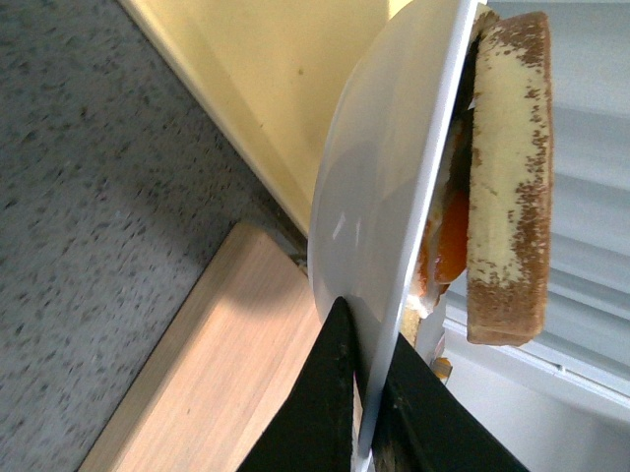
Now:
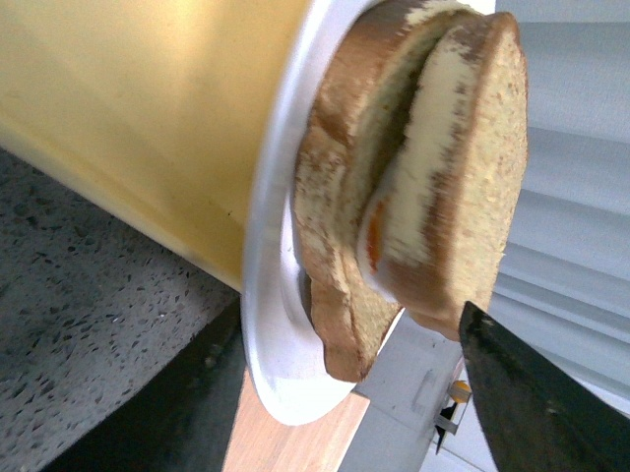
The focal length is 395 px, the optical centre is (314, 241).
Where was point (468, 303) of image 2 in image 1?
on the gripper
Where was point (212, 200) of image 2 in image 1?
[251, 112]
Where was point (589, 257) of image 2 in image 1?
[551, 221]
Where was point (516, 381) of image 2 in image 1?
on the gripper
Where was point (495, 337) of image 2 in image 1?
on the gripper
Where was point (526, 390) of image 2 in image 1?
on the gripper
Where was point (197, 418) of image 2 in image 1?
on the gripper
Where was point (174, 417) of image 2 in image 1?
on the gripper
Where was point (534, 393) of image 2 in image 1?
on the gripper
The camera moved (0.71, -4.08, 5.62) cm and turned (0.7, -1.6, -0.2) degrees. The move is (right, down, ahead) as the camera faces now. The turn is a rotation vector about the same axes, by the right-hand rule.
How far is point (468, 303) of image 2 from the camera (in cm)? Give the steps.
Match in image 1: it moves with the camera, so can't triangulate
Depth ≈ 9.9 cm
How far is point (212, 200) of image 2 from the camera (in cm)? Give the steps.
Match in image 1: (251, 112)
Lens distortion: small
Without the rotation = (251, 112) rotated by (-0.7, 1.6, 0.2) degrees = (263, 118)
Disparity in y = 118 - 200 = -82 px
Pixels from centre = 118 - 241 = -123 px
Depth = (focal length · move down - pixels from centre · move ahead) / disparity = (395 · (-4.08) - (-123) · 5.62) / (-82) = (-1611.6 - (-691.26)) / (-82) = -920.34 / (-82) = 11.2 cm
